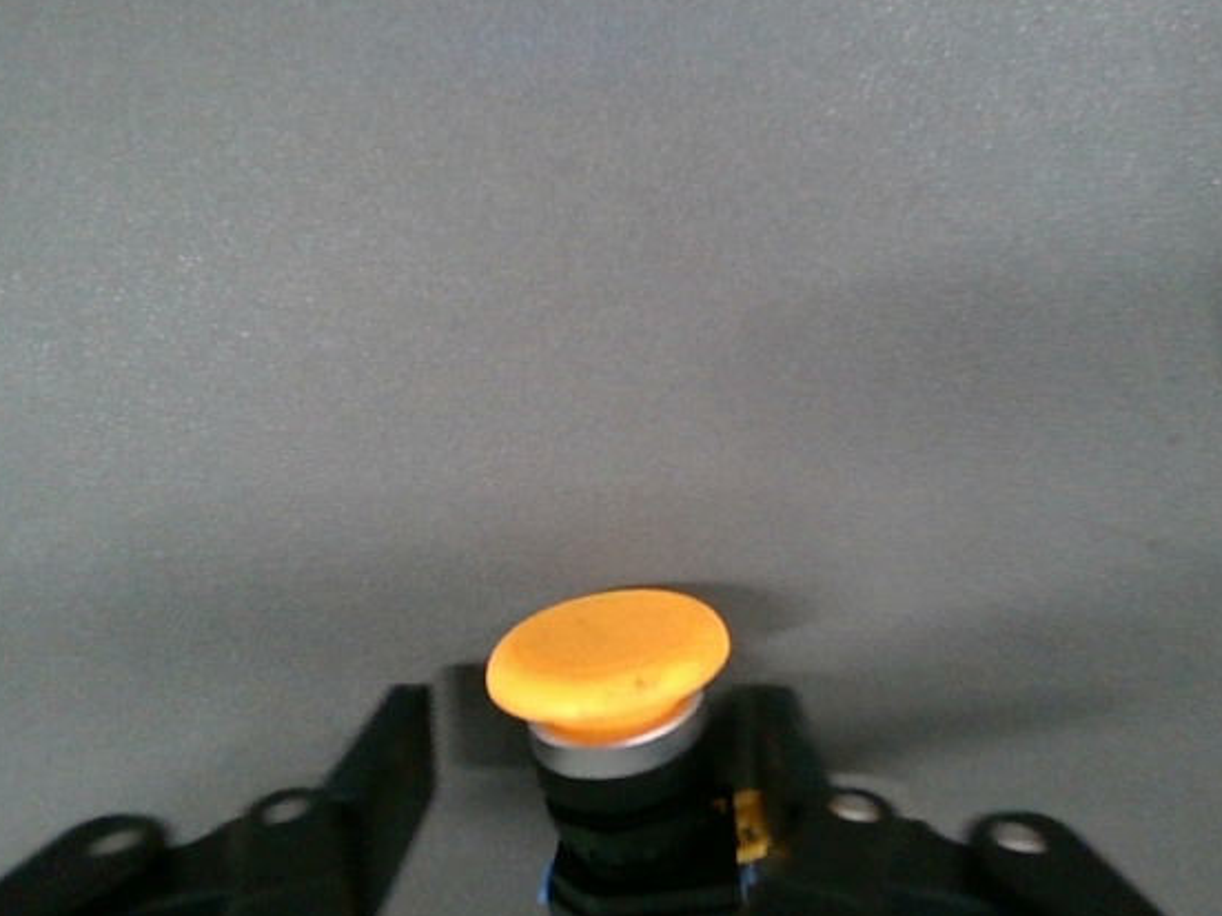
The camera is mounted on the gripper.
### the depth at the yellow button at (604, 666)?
5.1 in

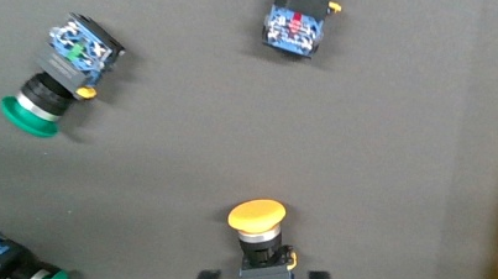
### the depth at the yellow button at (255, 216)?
12.7 in

